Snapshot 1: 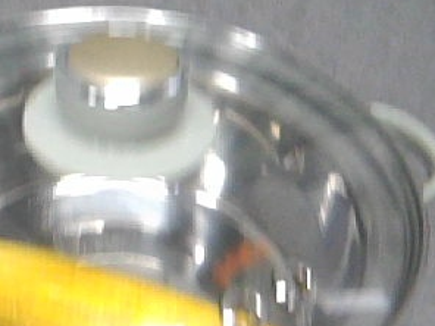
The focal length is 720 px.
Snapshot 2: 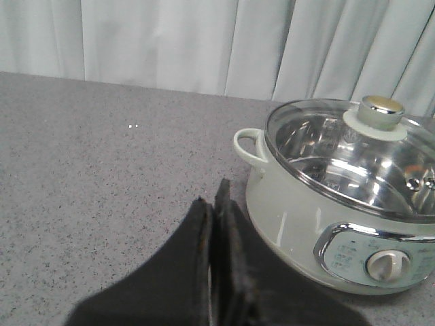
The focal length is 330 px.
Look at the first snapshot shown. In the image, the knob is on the left.
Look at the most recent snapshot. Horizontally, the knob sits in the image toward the right.
